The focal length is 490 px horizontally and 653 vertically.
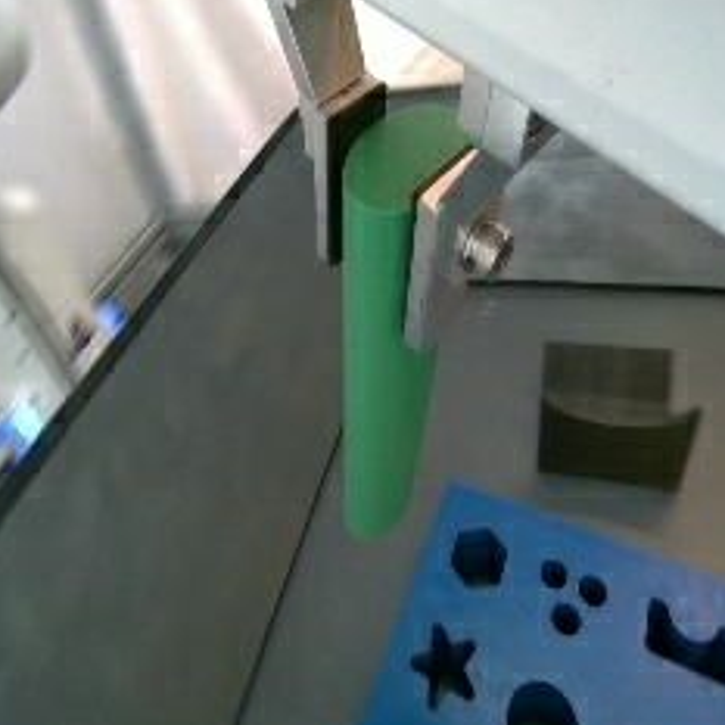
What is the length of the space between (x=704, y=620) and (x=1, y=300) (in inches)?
25.56

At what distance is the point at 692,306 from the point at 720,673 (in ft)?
1.12

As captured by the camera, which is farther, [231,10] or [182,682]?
[231,10]

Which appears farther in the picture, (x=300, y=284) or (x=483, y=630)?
(x=300, y=284)

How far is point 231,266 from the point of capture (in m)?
0.53

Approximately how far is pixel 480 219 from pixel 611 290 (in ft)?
1.85

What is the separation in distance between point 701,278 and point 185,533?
0.59 m

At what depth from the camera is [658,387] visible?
48.1 cm

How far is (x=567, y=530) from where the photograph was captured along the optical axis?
37.2 centimetres

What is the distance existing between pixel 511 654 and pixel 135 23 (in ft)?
3.18

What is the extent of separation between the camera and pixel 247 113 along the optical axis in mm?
933

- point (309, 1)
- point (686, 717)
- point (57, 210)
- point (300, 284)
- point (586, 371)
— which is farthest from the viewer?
point (57, 210)

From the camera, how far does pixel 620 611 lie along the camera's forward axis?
0.33 metres

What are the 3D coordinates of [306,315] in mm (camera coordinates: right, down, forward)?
(-65, -41, 569)

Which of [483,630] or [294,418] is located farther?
[294,418]

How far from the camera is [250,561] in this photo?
43.1 centimetres

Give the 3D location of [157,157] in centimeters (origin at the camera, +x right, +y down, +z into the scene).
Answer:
(-42.5, -31.9, 100.3)

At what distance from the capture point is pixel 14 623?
31.5 cm

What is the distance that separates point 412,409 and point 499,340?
1.450ft

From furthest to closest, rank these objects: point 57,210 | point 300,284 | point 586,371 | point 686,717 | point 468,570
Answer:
point 57,210, point 300,284, point 586,371, point 468,570, point 686,717

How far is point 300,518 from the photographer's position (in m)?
0.48

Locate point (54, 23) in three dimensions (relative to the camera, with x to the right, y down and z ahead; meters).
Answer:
(-0.525, -0.434, 0.824)

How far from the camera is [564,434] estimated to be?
17.19 inches
